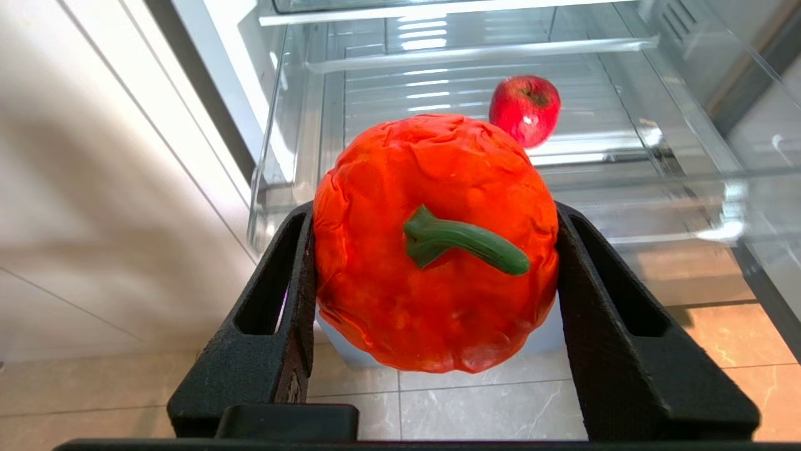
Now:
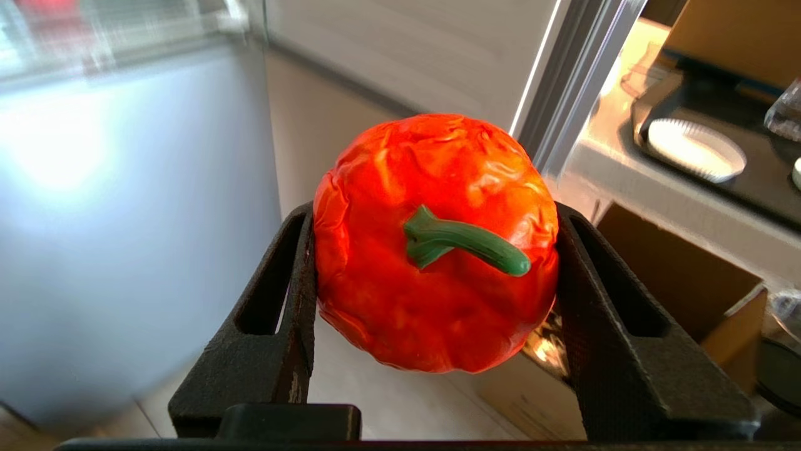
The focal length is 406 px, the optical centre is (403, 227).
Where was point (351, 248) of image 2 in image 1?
moved
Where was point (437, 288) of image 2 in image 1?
moved
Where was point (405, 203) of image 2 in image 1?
moved
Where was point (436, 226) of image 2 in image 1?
moved
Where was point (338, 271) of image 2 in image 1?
moved
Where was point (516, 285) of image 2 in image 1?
on the gripper
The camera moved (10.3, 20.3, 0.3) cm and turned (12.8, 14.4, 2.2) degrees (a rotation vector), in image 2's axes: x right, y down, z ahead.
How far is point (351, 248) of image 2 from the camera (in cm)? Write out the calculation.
Match in image 1: it moved, so can't triangulate
Depth by eye ≈ 9.9 cm
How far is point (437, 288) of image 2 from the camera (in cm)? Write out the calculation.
Match in image 1: it moved, so can't triangulate
Depth by eye ≈ 9.5 cm
